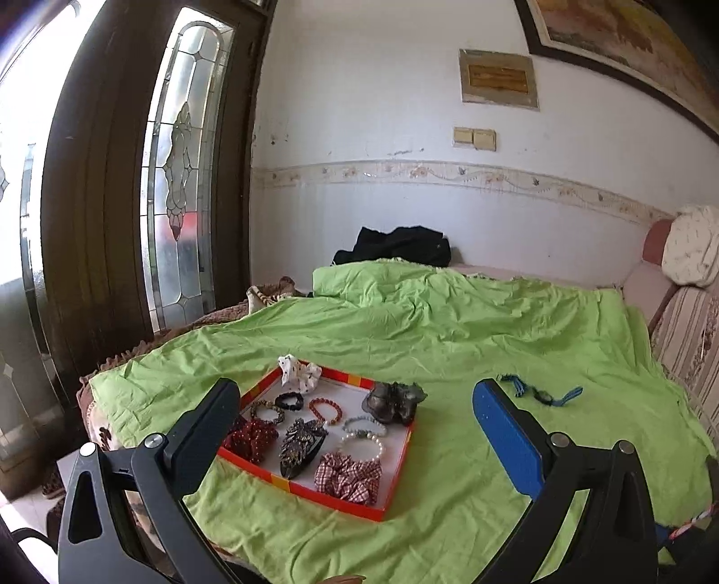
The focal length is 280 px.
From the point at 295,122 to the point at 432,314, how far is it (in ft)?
3.623

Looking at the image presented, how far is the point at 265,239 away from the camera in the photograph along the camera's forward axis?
134.5 centimetres

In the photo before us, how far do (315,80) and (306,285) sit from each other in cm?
104.2

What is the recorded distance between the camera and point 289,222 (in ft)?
4.164

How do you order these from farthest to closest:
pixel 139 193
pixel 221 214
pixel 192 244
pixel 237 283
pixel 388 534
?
pixel 237 283 > pixel 221 214 > pixel 192 244 > pixel 139 193 > pixel 388 534

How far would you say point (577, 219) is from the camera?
0.773 meters

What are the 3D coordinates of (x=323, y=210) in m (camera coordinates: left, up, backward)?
(0.152, 0.400, -1.188)

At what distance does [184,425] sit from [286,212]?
1312 mm

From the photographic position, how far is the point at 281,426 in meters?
0.383

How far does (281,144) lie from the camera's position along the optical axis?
3.888 feet

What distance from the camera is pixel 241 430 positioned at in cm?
32.8

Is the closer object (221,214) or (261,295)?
(261,295)

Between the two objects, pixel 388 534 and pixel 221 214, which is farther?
pixel 221 214

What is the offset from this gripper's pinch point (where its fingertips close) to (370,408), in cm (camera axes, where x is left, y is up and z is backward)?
(-2.2, -13.6, -28.1)

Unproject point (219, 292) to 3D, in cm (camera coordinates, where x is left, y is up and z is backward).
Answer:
(65.2, 3.6, -119.7)

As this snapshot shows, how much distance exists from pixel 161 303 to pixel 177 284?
4.33 inches

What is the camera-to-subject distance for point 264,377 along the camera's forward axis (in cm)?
50.5

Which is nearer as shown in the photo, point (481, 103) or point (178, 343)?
point (178, 343)

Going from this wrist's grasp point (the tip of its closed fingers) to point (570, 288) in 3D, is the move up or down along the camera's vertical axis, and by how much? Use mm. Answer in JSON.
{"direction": "up", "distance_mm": 73}

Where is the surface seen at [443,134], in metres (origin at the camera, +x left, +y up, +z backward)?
(-0.339, 0.652, -0.904)

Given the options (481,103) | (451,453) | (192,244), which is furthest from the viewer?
(192,244)

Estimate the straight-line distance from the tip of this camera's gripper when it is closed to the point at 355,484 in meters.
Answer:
0.223

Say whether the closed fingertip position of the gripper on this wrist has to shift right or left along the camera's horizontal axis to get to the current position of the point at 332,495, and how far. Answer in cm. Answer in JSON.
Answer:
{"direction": "left", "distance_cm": 2.9}

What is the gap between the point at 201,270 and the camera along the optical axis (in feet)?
3.547

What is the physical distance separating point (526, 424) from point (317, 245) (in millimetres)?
1226

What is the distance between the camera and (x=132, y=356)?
528 millimetres

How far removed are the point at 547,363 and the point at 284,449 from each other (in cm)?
65.5
